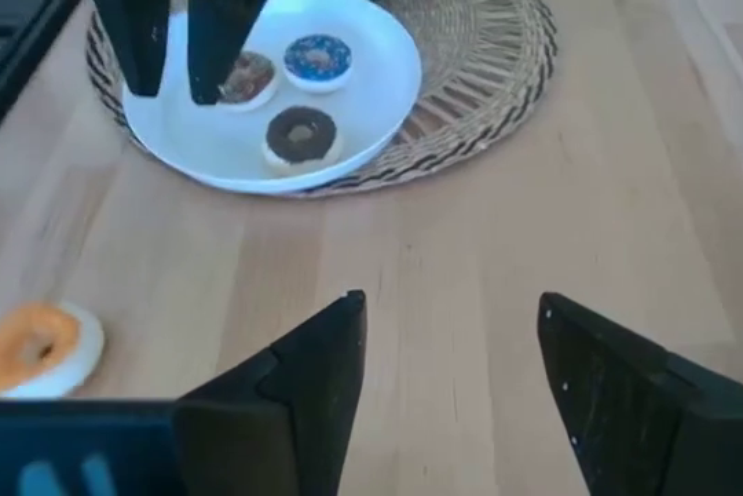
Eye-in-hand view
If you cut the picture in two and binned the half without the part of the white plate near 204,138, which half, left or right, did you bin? Right
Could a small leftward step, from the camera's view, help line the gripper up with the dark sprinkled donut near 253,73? Yes
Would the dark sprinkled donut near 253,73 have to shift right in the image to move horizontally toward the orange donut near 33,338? No
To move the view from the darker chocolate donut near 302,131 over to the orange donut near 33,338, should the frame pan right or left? Left
